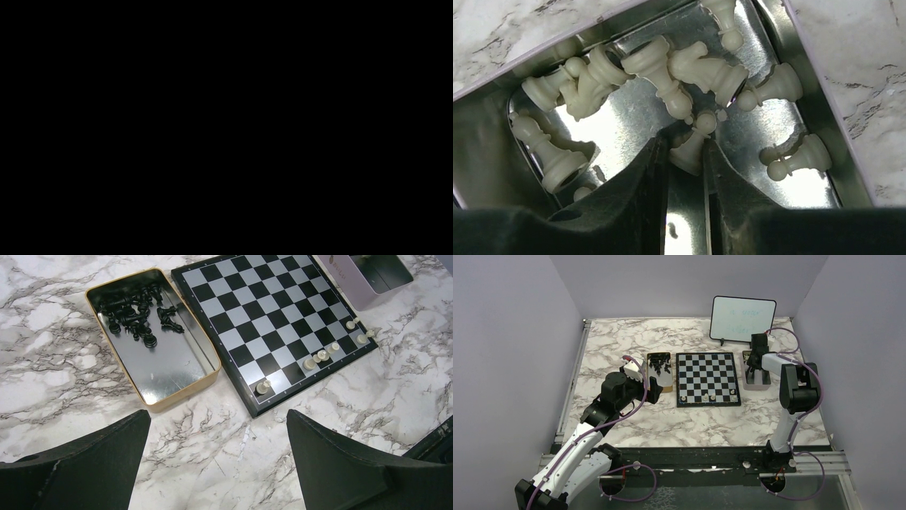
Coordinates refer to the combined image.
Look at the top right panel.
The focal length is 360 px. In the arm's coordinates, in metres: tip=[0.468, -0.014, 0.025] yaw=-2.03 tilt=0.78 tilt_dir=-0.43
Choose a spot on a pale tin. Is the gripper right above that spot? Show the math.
Pale tin: at (471, 149)
Where the gripper would land: (686, 147)
Gap right in the picture ~ -0.070 m
Gap up in the picture ~ 0.006 m
Picture right, in the arm's axes = (cos(yaw), sin(yaw)) = (cos(-2.03), sin(-2.03)) = (-0.443, -0.896)
Picture up, in the arm's axes = (-sin(yaw), cos(yaw)) = (0.896, -0.443)
Move = gap right * picture right + gap up * picture up = -0.070 * (-0.443, -0.896) + 0.006 * (0.896, -0.443) = (0.036, 0.060) m
Goal = tip + move = (0.468, -0.014) + (0.036, 0.060) = (0.504, 0.046) m
Distance to move = sqrt(0.036**2 + 0.060**2) = 0.070 m
Lined up (within 0.02 m)? 0.070 >= 0.02, so no
